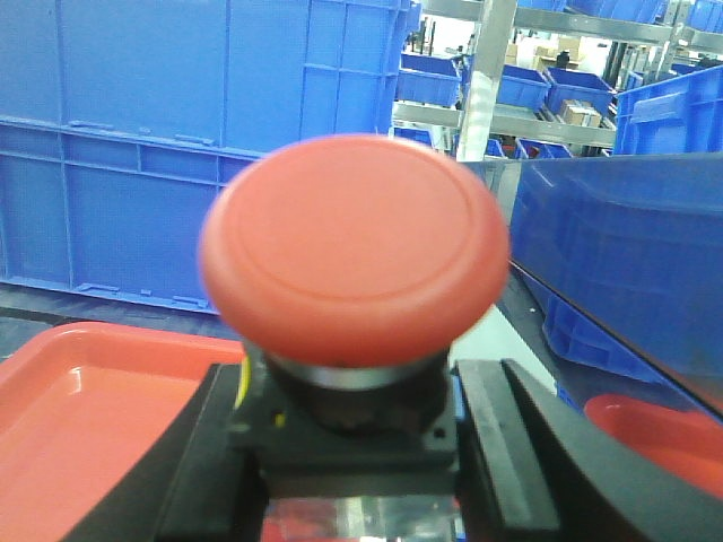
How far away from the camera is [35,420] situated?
0.386 metres

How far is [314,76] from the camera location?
0.453 metres

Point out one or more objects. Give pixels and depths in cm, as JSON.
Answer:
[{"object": "red button", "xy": [353, 250], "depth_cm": 7.6}, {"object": "red tray", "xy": [79, 419], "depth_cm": 39.3}]

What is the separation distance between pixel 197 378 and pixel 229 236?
1.288 ft

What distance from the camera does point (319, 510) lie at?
0.092 metres

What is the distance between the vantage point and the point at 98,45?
0.458m

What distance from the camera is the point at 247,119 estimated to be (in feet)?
1.543

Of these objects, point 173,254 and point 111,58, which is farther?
point 173,254

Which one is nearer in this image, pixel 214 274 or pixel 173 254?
pixel 214 274

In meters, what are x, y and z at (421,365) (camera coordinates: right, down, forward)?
(0.009, 0.016, 0.080)

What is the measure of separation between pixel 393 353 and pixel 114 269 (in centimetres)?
52.1

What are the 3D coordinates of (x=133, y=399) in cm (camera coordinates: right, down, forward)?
(-16.6, 10.5, 41.7)

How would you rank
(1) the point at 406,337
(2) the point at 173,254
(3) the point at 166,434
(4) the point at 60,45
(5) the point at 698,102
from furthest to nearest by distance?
(5) the point at 698,102 > (2) the point at 173,254 > (4) the point at 60,45 > (3) the point at 166,434 > (1) the point at 406,337

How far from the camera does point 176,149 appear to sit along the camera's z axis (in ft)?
1.568

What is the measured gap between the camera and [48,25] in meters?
0.454

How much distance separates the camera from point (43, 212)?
0.518 metres

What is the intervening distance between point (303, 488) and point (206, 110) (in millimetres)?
431

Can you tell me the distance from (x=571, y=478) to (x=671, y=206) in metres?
0.202
